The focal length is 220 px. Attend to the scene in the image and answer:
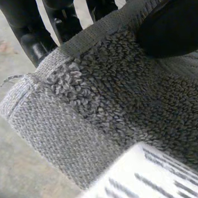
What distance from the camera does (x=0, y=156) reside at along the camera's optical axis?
1.838 feet

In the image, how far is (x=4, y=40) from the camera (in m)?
0.564

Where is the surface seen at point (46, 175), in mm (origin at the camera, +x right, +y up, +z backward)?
(-127, -186, -563)

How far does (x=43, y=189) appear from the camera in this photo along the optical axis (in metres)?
0.562

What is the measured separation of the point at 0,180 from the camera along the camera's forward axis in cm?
56.0

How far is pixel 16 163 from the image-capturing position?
1.841ft

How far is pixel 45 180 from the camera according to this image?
56.3cm

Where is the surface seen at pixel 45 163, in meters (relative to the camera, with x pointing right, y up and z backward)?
(-0.129, -0.157, -0.566)

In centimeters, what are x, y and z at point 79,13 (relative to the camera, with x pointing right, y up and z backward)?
(-5.0, 22.1, -57.5)

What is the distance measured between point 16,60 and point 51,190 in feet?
1.080

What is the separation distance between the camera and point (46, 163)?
1.855ft

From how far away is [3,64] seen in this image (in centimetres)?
56.3

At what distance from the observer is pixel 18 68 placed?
564mm
